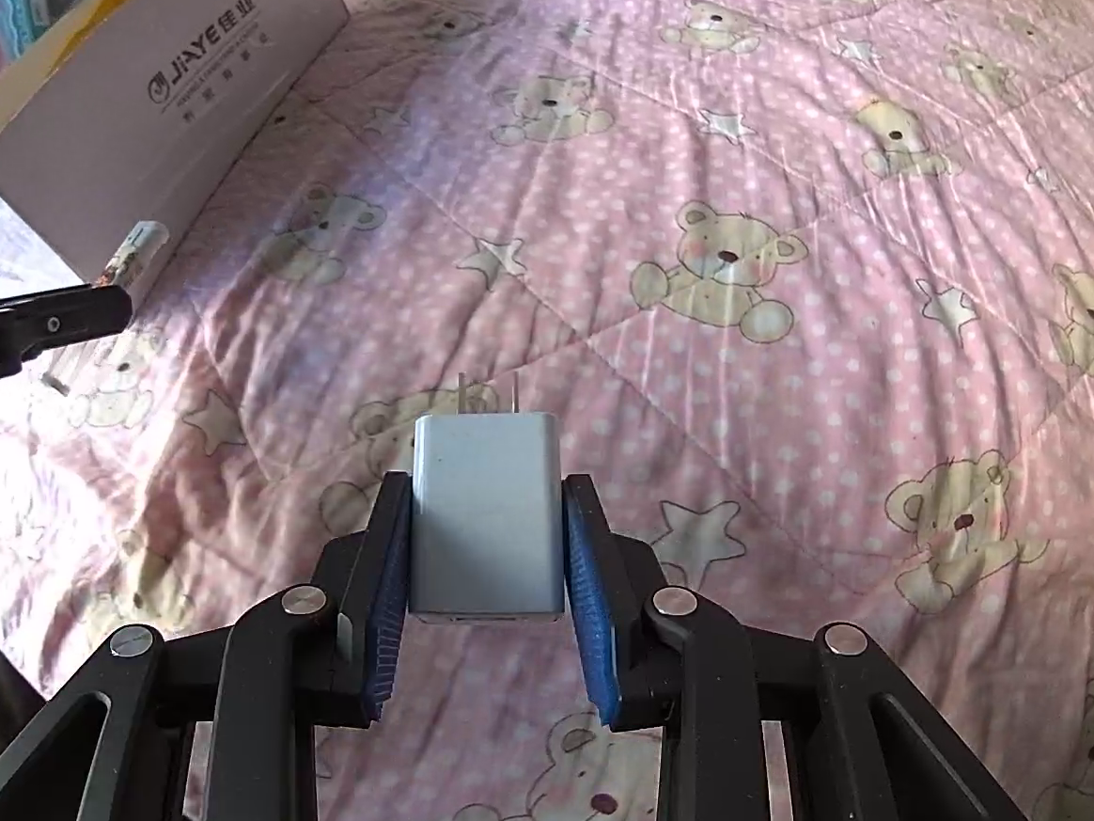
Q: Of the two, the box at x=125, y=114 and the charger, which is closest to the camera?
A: Weighing the box at x=125, y=114 against the charger for camera distance, the nearer is the charger.
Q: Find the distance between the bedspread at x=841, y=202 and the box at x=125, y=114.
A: A string stretched from the bedspread at x=841, y=202 to the box at x=125, y=114 would measure 0.336 m.
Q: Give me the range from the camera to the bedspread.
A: The estimated depth of the bedspread from the camera is 0.201 m.
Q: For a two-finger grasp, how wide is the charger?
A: From the image, the width of the charger is estimated at 0.028 m.
